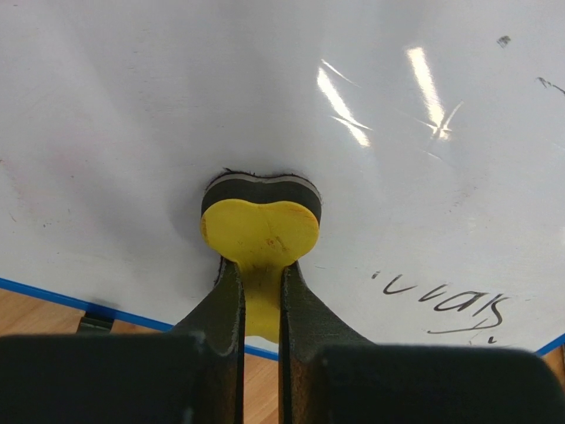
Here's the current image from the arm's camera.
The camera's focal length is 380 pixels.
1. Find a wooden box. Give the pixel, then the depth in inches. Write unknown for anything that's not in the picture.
unknown
2. The surface at x=29, y=68 — depth? In inches, please. Use a full sentence.
The surface at x=29, y=68 has a depth from the camera of 4.3 in.
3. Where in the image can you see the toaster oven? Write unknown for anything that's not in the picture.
unknown
4. Give me the range from the camera to the handwriting. In inches, please. Use a full sentence. Write unknown for anything that's not in the picture.
The camera sees the handwriting at a depth of 7.0 in.
